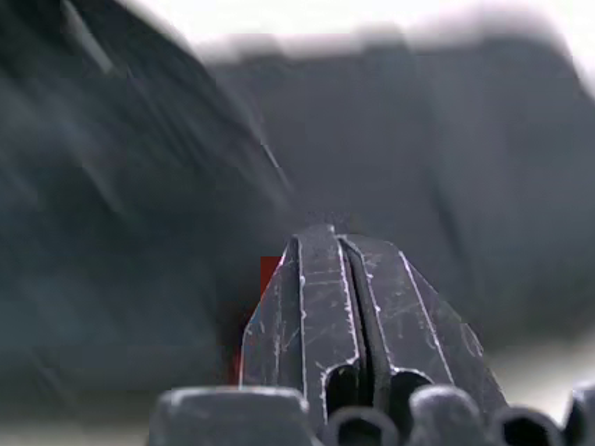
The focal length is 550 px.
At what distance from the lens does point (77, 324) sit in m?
0.103

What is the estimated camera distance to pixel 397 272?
2.88 inches

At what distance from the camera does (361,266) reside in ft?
0.243

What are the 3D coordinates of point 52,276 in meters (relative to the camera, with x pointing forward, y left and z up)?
(0.107, 0.048, -0.010)

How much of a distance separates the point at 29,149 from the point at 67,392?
0.169ft

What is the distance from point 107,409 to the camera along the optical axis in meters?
0.104

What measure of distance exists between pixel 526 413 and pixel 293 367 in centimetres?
2.3

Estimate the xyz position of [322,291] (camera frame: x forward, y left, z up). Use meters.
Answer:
(0.066, -0.003, -0.008)

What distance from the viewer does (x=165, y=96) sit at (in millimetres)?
124

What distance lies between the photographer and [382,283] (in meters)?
0.070

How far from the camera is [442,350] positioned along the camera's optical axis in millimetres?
60

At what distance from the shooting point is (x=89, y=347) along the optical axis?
10.2cm

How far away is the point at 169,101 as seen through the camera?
12.3cm

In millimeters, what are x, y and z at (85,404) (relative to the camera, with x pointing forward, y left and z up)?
(104, 40, -35)

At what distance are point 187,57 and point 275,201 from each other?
0.136 ft

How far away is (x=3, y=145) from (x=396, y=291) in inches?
3.63
